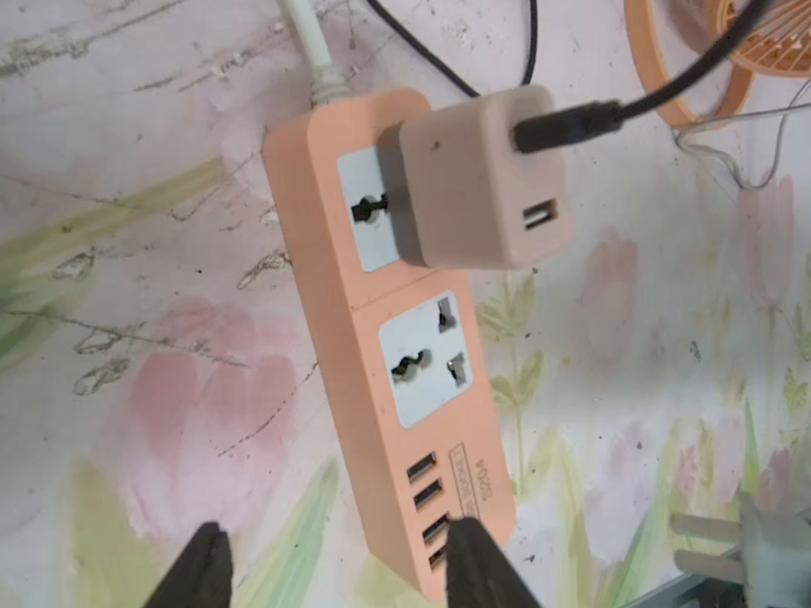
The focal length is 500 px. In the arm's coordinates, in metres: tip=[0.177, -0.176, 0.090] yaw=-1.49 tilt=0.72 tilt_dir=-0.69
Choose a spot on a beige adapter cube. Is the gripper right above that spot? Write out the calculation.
Beige adapter cube: at (483, 181)
Going straight down, the gripper lands at: (218, 442)
Gap right in the picture: about 0.040 m
Gap up in the picture: about 0.070 m
Picture right, in the arm's axes = (cos(yaw), sin(yaw)) = (cos(-1.49), sin(-1.49)) = (0.081, -0.997)
Picture up, in the arm's axes = (-sin(yaw), cos(yaw)) = (0.997, 0.081)
Move = gap right * picture right + gap up * picture up = 0.040 * (0.081, -0.997) + 0.070 * (0.997, 0.081) = (0.073, -0.034) m
New position = tip + move = (0.177, -0.176) + (0.073, -0.034) = (0.250, -0.210) m
Distance to move = sqrt(0.073^2 + (-0.034)^2) = 0.081 m
Lined up (within 0.02 m)? 0.081 >= 0.02, so no
